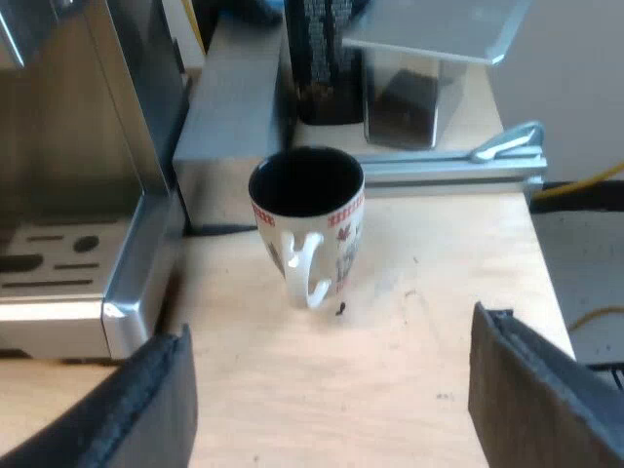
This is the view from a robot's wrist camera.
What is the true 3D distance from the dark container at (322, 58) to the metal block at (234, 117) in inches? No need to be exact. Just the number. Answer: 5
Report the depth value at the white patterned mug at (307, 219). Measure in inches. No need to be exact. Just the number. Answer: 16
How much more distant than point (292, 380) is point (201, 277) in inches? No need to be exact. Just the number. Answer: 3
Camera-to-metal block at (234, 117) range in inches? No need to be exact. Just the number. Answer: 21
